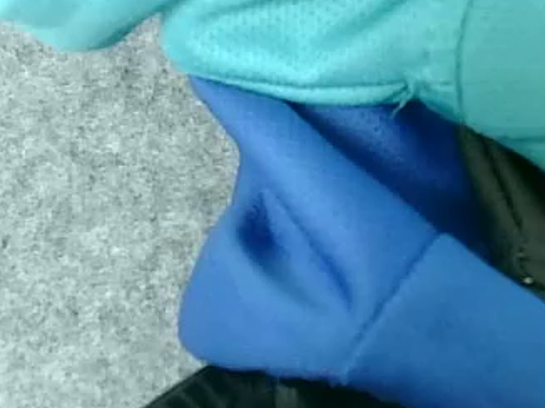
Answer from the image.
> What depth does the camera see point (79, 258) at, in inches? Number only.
6.5
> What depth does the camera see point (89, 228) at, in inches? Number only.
6.5
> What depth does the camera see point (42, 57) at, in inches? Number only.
7.1
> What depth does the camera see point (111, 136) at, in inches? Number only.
6.8
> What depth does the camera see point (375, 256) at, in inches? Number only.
4.5
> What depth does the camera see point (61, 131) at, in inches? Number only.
6.9
